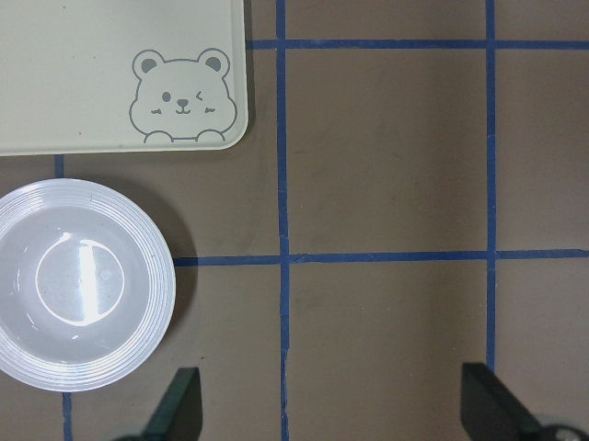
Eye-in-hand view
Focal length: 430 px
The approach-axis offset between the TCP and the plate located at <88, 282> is 12.0 inches.
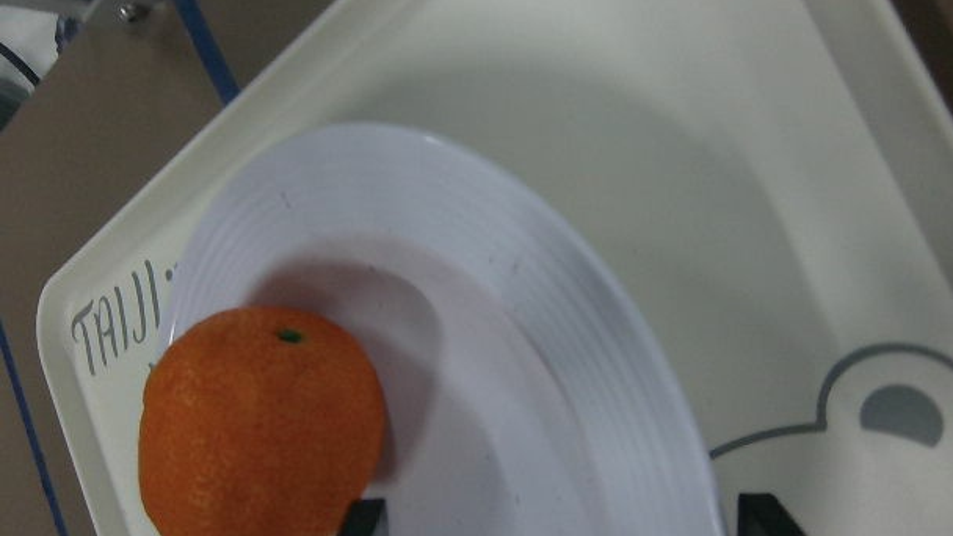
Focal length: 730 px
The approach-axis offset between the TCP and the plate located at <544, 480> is 2.2 inches.
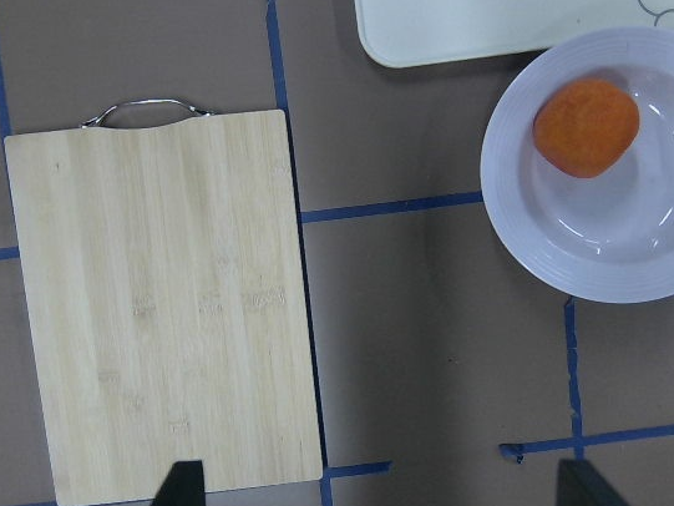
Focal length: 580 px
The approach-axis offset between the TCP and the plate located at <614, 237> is 14.5 inches.
